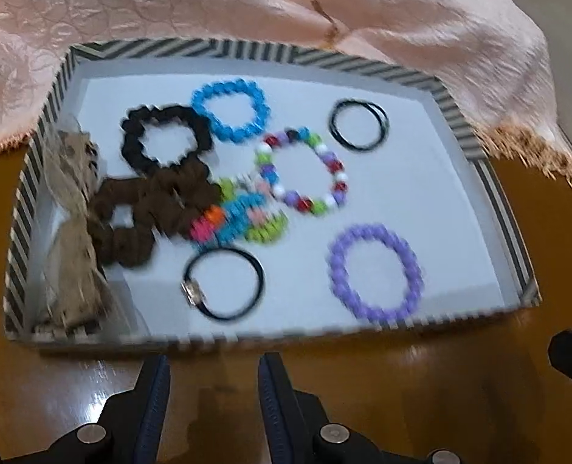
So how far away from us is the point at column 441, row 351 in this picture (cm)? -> 22.1cm.
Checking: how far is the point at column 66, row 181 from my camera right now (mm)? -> 174mm.
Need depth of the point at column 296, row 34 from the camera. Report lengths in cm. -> 32.9cm.
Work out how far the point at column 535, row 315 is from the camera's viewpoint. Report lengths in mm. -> 260mm.
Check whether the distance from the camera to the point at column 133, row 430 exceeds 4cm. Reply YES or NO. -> YES.
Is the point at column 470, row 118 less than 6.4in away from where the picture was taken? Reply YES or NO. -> NO.
